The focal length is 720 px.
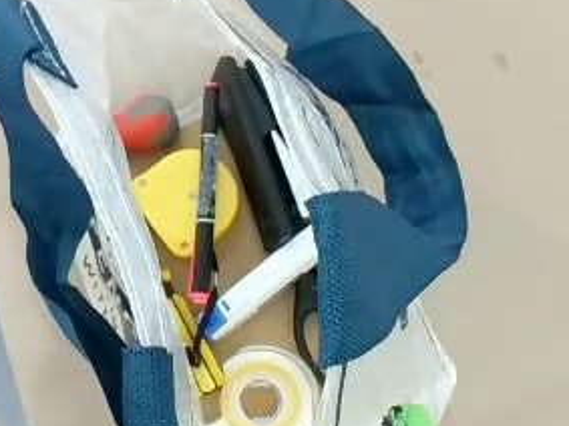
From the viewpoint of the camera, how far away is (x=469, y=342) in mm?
437

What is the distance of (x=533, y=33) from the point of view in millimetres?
485

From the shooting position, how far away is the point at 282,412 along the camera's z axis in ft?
1.378

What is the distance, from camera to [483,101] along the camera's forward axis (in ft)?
1.554

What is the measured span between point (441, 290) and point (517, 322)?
5.4cm

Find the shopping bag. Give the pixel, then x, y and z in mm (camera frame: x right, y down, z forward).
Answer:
(220, 163), at (-40, -31, 452)

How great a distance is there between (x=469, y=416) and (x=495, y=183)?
14.9cm

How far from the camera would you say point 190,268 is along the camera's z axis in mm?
440

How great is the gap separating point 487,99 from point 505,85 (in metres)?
0.018

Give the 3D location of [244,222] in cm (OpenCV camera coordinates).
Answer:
(-2.5, 0.5, 45.6)

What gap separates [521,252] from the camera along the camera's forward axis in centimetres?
44.9

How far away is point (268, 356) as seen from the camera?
0.428 meters

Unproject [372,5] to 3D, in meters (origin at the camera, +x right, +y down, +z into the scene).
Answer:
(0.063, -0.146, 0.493)

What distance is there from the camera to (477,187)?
460 mm
